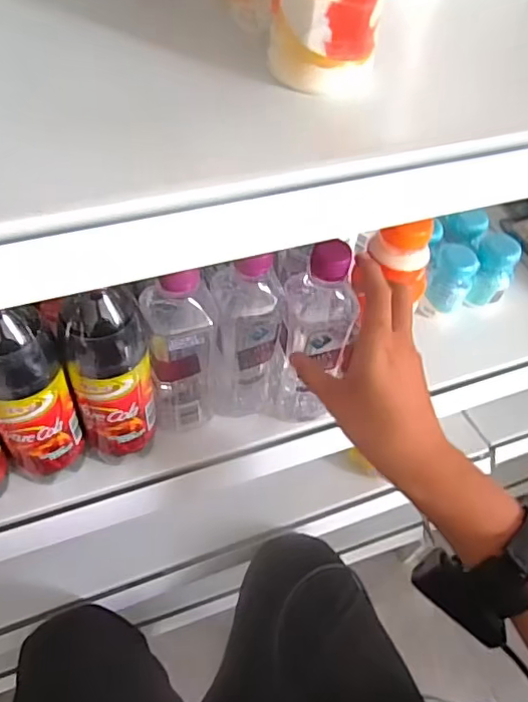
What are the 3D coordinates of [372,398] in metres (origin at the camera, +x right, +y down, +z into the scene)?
(0.076, 0.034, 0.395)

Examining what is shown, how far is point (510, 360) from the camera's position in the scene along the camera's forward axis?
0.694 metres

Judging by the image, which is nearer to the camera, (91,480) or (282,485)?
(91,480)

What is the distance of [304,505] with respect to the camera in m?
0.789

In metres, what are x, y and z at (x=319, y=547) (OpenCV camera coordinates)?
(0.074, 0.262, 0.746)

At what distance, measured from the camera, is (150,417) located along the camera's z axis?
473mm

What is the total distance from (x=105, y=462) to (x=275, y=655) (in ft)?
0.957

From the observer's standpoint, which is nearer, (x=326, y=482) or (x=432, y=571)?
(x=432, y=571)

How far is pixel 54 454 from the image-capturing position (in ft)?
1.467

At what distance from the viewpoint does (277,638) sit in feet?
1.995

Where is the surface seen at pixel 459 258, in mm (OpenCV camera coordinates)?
(210, -99, 609)

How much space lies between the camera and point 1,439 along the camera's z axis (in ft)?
1.436

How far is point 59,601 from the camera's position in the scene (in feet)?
2.335

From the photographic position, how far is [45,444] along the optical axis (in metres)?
0.430

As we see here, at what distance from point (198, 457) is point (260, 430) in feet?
0.214

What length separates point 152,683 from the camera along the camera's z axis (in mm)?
655

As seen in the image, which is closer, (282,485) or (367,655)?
(367,655)

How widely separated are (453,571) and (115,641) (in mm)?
451

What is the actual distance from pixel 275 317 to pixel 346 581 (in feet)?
1.233

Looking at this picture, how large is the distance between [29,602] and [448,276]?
0.648 metres

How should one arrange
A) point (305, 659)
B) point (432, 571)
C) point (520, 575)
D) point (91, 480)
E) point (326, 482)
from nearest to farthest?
1. point (520, 575)
2. point (432, 571)
3. point (91, 480)
4. point (305, 659)
5. point (326, 482)

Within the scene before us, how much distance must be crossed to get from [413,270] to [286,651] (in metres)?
0.421

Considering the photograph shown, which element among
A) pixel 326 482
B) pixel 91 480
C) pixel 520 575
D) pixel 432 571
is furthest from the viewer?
pixel 326 482
